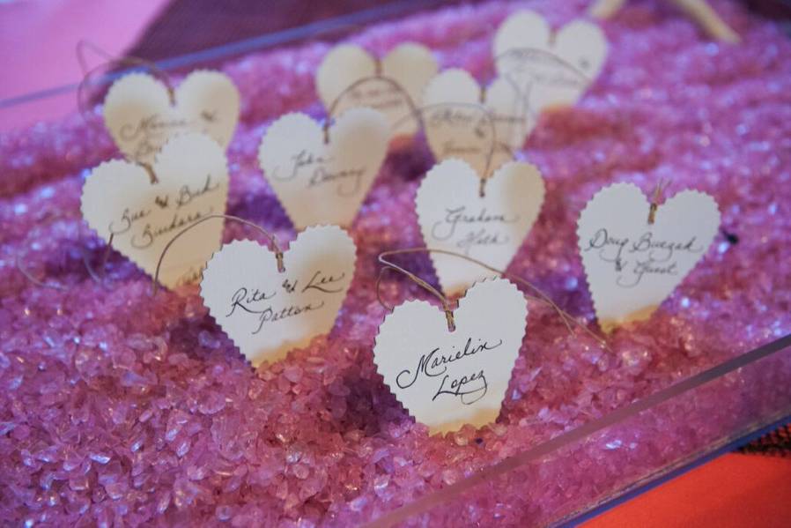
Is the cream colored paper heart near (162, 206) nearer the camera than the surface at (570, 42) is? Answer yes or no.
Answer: Yes.
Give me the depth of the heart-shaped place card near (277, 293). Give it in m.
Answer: 0.417 meters.
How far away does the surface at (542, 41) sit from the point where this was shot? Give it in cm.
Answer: 58.0 centimeters.
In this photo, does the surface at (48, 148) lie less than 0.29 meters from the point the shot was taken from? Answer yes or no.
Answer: No.
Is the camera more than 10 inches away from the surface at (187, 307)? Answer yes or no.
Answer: Yes.
